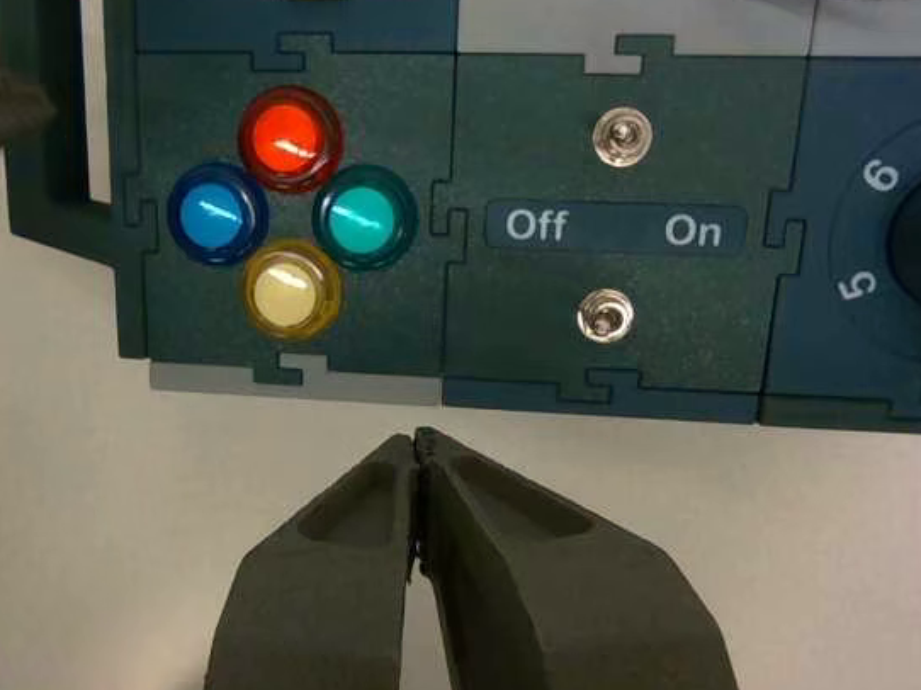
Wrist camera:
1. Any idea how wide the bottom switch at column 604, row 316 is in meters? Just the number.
0.017
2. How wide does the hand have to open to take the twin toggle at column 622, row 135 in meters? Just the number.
0.017
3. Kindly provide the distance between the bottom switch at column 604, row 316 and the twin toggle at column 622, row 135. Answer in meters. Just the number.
0.055
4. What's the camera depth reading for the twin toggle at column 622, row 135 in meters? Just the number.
0.212
